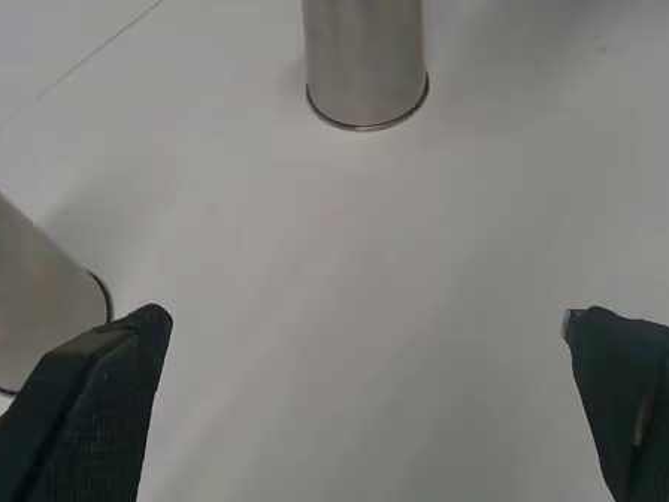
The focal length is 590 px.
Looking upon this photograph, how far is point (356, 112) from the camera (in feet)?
0.919

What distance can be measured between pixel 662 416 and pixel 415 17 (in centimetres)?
22.4

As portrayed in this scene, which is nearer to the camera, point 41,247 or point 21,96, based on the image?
point 41,247

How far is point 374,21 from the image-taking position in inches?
9.72

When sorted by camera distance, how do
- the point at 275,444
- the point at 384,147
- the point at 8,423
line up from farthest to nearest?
1. the point at 384,147
2. the point at 275,444
3. the point at 8,423

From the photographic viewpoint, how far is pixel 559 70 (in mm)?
293

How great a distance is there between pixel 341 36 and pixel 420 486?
7.15 inches

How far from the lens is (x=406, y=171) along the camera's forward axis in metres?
0.265

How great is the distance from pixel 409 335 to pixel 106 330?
0.488 ft

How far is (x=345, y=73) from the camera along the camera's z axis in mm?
268

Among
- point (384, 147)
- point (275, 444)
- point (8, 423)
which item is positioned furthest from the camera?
point (384, 147)

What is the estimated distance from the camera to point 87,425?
0.218ft

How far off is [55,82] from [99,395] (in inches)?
12.50

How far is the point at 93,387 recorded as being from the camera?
2.69 inches

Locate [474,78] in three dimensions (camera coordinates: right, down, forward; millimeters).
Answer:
(68, -84, 294)

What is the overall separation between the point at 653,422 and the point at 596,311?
2.9 cm

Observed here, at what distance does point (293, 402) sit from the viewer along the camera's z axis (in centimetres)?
20.7

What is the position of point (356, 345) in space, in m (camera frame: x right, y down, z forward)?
(0.008, 0.035, 0.219)

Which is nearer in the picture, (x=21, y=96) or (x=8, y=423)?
(x=8, y=423)

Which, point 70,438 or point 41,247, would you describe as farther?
point 41,247

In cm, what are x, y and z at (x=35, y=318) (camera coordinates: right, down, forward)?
(-10.6, 2.4, 20.3)

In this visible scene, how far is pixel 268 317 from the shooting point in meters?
0.230

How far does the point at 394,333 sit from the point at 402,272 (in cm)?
2.8
